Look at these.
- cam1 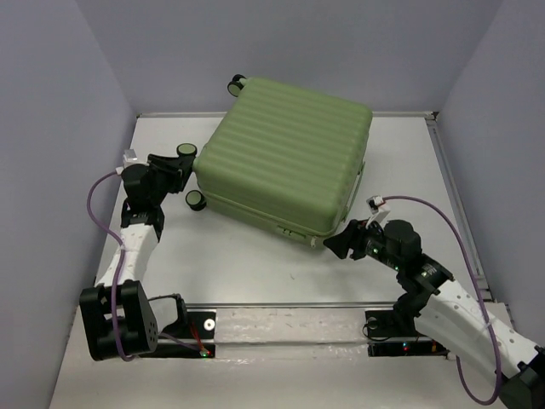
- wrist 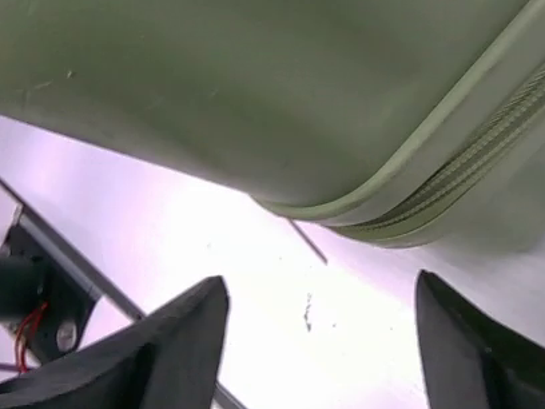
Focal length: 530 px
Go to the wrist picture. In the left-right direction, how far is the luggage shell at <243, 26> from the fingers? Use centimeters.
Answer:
left 1.0 centimeters
